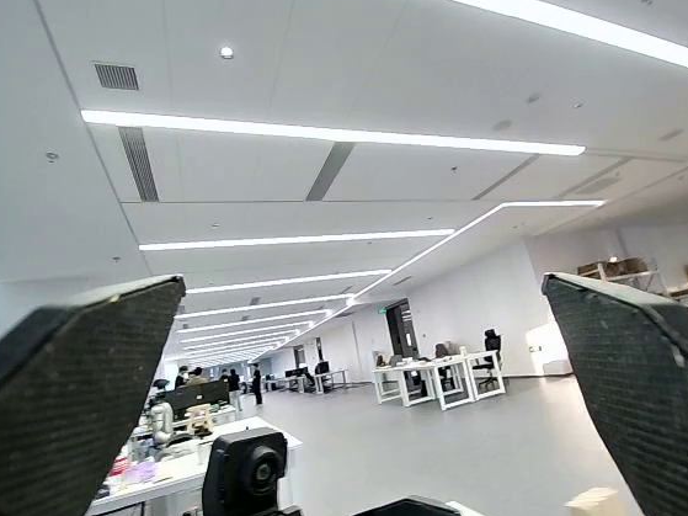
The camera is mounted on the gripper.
[request] I'm trying to tell which is farther from the camera, pixel (148, 28) or pixel (332, 54).
[reply] Pixel (332, 54).
[request] I'm trying to tell which is farther from the camera, pixel (216, 44) or pixel (616, 326).
[reply] Pixel (216, 44).
[request] I'm trying to tell which is farther from the camera, pixel (316, 32) or pixel (81, 426).
[reply] Pixel (316, 32).
[request] distance from camera to pixel (127, 366)? Give it in m.
[reply] The depth is 0.07 meters.
[request] Distance, pixel (316, 32) to pixel (127, 366)? Give it in m.
[reply] Around 2.22 meters.
[request] What's the as-the-crow-flies distance from pixel (616, 326) to pixel (216, 44)? Give it in m.
[reply] My estimate is 2.24 meters.
